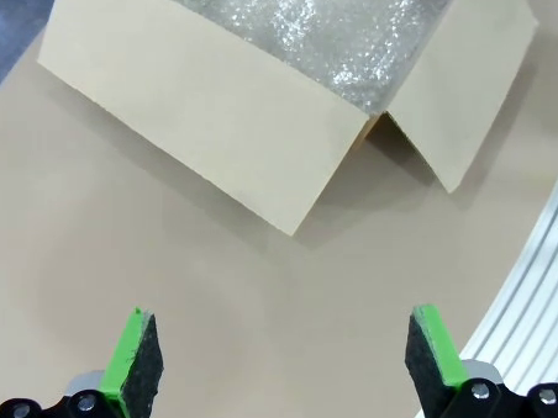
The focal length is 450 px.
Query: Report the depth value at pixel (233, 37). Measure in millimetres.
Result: 350
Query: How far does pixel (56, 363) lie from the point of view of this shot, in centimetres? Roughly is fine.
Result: 42
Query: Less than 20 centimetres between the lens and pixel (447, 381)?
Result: yes
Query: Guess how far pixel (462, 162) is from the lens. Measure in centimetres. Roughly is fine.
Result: 40
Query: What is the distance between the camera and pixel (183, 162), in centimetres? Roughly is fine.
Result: 41
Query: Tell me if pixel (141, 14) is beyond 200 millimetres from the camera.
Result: yes
